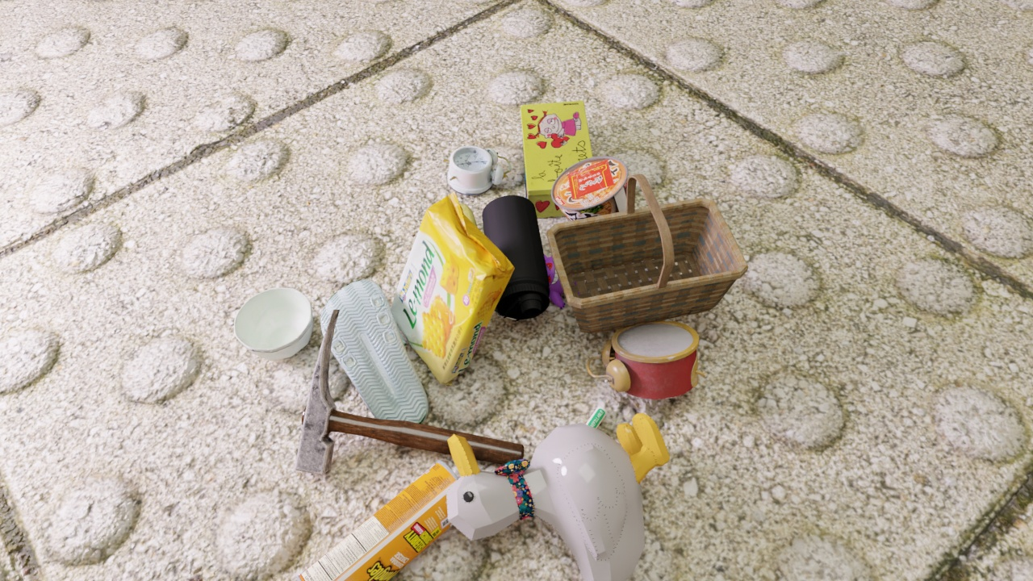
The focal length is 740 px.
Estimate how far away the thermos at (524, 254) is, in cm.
111.9
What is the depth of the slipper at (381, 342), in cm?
107.5
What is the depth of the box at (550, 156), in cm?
130.3
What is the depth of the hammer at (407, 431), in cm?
99.3
